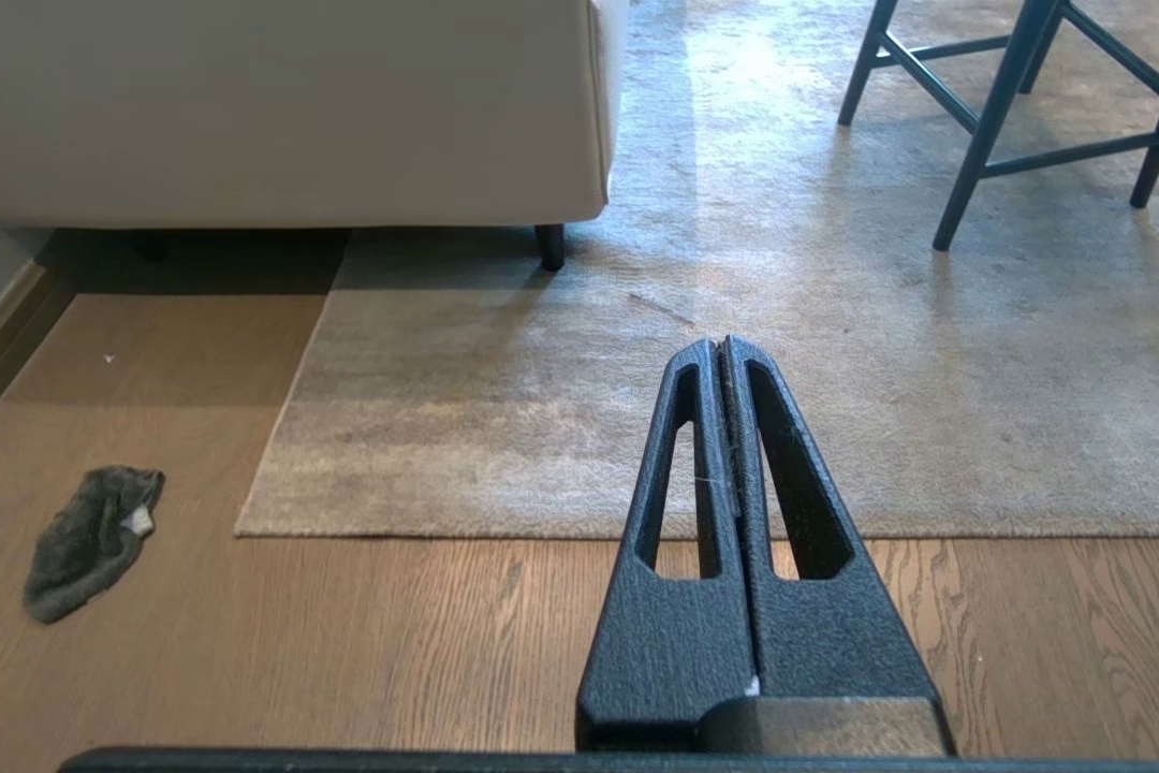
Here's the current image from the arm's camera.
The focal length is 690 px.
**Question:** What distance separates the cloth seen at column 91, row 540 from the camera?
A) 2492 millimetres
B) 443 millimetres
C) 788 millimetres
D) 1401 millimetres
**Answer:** C

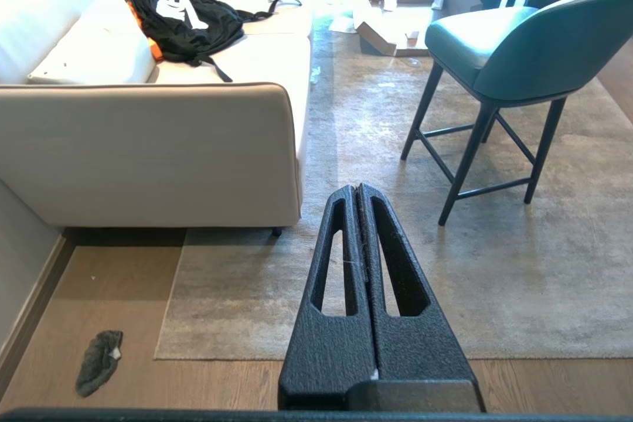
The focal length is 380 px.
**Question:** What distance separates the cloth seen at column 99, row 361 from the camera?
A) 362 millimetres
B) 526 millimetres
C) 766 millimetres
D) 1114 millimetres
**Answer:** D

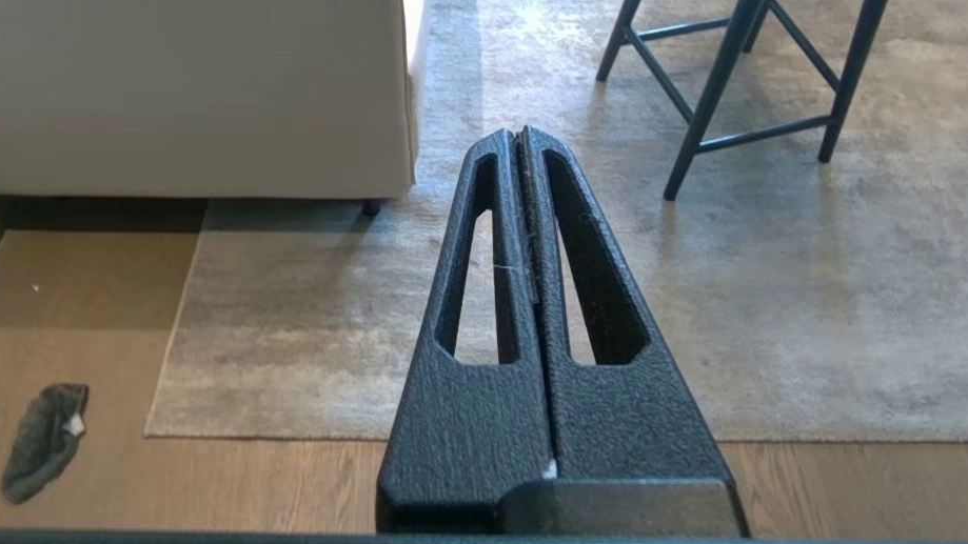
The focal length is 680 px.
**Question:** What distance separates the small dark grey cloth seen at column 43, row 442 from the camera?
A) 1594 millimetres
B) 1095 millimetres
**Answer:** B

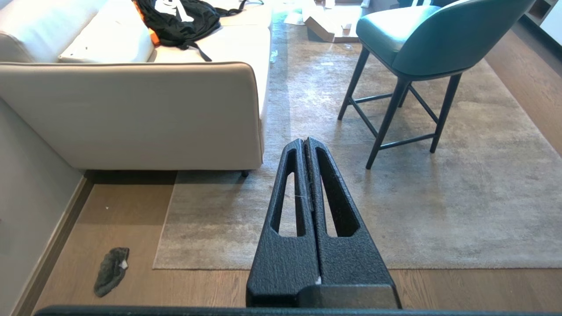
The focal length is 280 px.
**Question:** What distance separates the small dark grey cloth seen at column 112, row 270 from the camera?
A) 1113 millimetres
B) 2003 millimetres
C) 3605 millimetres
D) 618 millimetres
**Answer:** A

